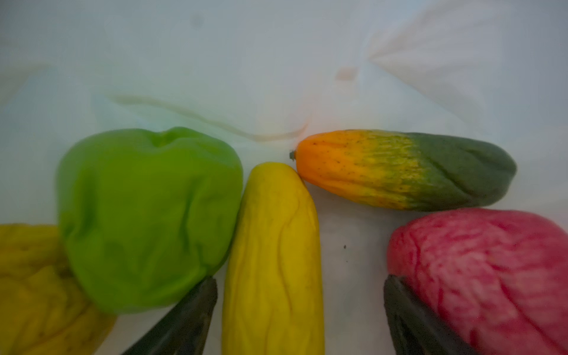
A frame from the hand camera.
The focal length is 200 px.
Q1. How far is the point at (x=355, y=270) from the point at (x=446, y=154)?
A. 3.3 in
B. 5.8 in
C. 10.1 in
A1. A

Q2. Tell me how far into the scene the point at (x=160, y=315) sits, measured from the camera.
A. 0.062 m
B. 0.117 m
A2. B

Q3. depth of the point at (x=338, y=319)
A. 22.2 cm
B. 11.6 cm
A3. B

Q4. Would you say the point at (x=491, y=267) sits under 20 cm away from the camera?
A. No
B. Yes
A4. B

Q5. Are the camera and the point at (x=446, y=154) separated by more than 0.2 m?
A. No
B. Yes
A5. A

